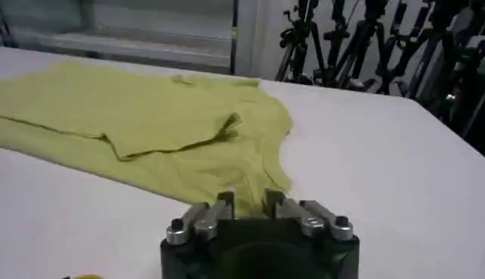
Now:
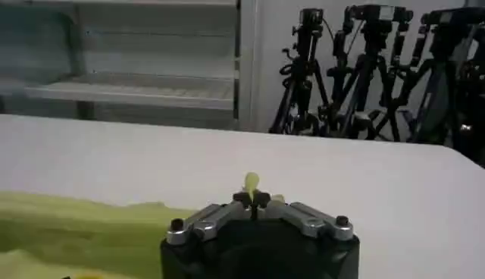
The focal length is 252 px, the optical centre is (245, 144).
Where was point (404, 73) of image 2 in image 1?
[403, 43]
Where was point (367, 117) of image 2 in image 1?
[361, 84]
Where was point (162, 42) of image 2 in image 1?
[168, 0]
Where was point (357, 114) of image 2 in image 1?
[352, 81]
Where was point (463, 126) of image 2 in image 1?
[448, 95]
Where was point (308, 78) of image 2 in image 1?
[306, 41]
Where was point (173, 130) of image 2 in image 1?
[166, 69]
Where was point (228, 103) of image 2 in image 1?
[225, 60]
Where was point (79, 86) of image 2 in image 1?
[88, 38]
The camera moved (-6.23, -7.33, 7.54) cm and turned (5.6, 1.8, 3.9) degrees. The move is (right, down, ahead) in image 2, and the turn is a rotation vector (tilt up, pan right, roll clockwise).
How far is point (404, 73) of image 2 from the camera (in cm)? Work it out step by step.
Same point in image 1: (403, 43)
Lens distortion: small
Corrected for the turn = (403, 43) rotated by (-5.6, -1.8, -3.9) degrees = (381, 63)
Shift in x = 381 - 404 = -23 px
Pixels from centre = 381 - 245 = 136 px
Depth = (focal length * move right - pixels from centre * move ahead) / shift = (252 * (-6.23) - 136 * 7.54) / (-23) = (-1569.96 - 1025.44) / (-23) = -2595.4 / (-23) = 112.8 cm
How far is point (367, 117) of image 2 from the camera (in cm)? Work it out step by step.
Same point in image 1: (361, 84)
Lens distortion: small
Corrected for the turn = (361, 84) rotated by (-5.6, -1.8, -3.9) degrees = (346, 103)
Shift in x = 346 - 367 = -21 px
Pixels from centre = 346 - 245 = 101 px
Depth = (focal length * move right - pixels from centre * move ahead) / shift = (252 * (-6.23) - 101 * 7.54) / (-21) = (-1569.96 - 761.54) / (-21) = -2331.5 / (-21) = 111.0 cm
